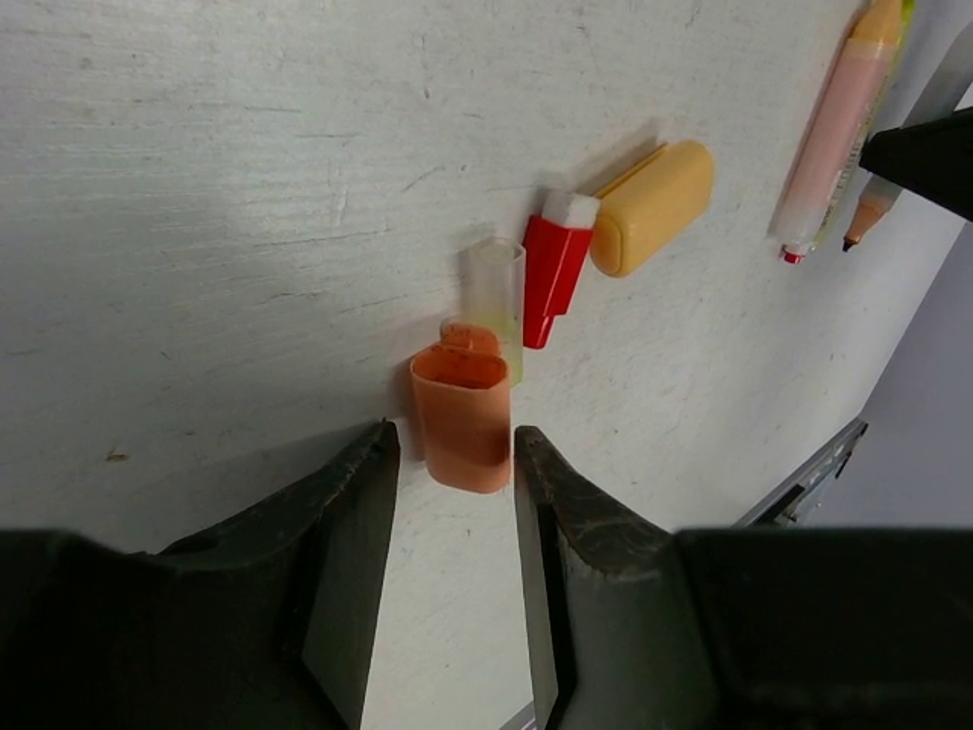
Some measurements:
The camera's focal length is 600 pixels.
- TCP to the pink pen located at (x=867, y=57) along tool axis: 6 inches
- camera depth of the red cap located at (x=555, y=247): 6 inches
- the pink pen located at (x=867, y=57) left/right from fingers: 6 inches right
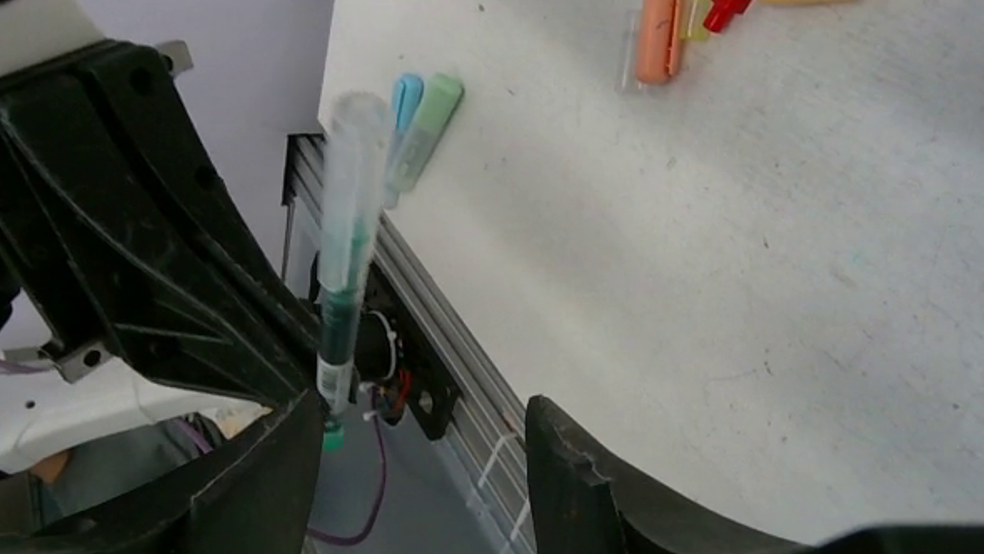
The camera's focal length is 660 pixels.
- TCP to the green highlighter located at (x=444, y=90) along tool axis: 14 inches
